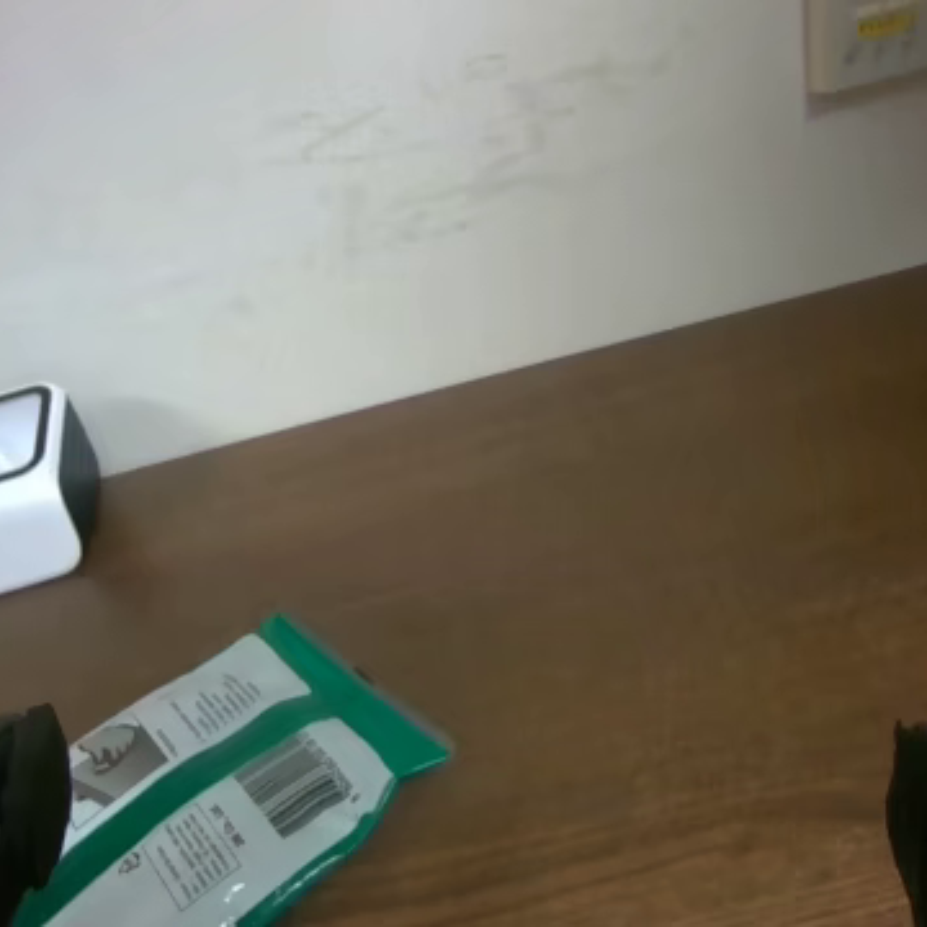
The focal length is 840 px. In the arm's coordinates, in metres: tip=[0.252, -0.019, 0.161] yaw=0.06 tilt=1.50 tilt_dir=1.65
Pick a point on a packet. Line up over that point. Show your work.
Packet: at (235, 776)
Spot straight below the gripper: below the image
Error right in the image ≈ -0.124 m
Error up in the image ≈ 0.150 m
Image right, in the arm's axes = (cos(yaw), sin(yaw)) = (cos(0.06), sin(0.06)) = (0.998, 0.060)
Image up, in the arm's axes = (-sin(yaw), cos(yaw)) = (-0.060, 0.998)
Move = error right · image right + error up · image up = -0.124 · (0.998, 0.060) + 0.150 · (-0.060, 0.998) = (-0.133, 0.142) m
Goal = tip + move = (0.252, -0.019) + (-0.133, 0.142) = (0.119, 0.123) m
Distance to move = √((-0.133)² + 0.142²) = 0.195 m
Lined up to begin with (within 0.02 m)? 0.195 ≥ 0.02, so no
